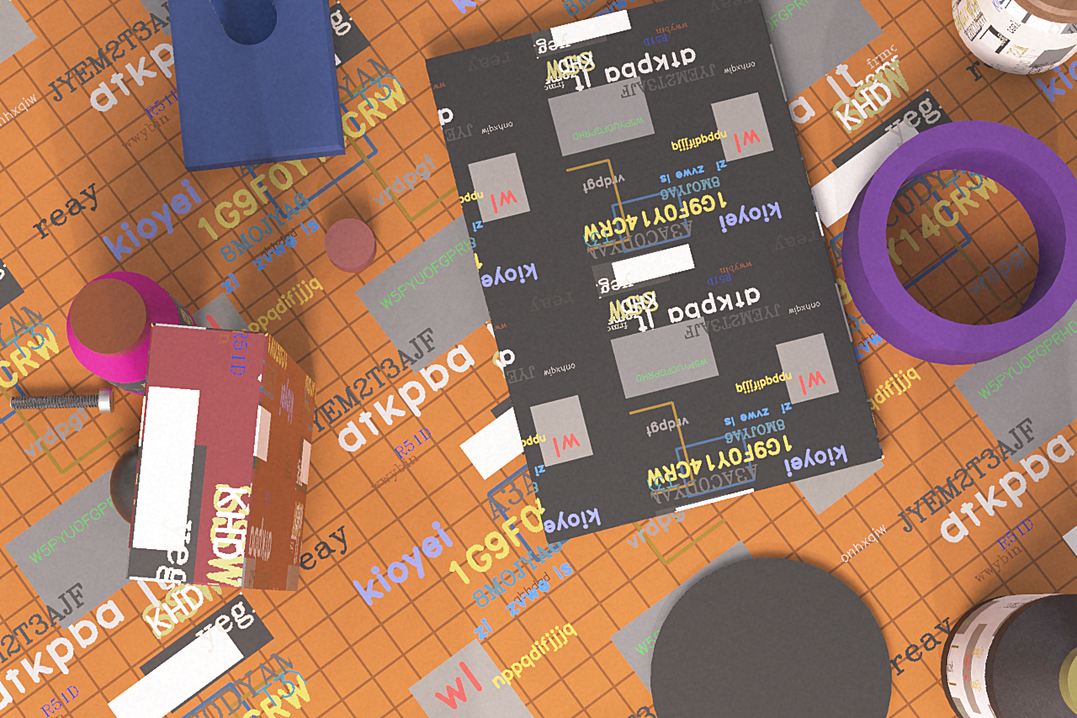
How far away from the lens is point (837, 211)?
976 mm

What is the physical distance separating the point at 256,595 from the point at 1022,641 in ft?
1.075

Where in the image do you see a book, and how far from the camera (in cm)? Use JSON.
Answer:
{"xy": [652, 262], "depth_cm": 96.1}

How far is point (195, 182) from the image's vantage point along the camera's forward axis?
38.36 inches

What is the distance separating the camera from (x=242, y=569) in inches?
30.17

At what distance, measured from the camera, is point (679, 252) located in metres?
0.961

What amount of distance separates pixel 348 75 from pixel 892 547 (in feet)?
1.042

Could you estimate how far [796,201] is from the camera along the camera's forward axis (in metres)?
0.964

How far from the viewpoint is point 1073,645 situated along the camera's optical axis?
823 millimetres

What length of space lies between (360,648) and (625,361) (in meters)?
0.169

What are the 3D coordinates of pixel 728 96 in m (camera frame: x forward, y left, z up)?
(0.969, -0.083, 0.116)

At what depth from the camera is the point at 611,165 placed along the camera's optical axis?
965 mm

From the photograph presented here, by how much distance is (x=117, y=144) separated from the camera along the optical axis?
0.976 meters

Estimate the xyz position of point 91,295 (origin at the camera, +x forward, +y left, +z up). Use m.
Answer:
(0.870, 0.177, 0.025)

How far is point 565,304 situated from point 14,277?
24.3cm
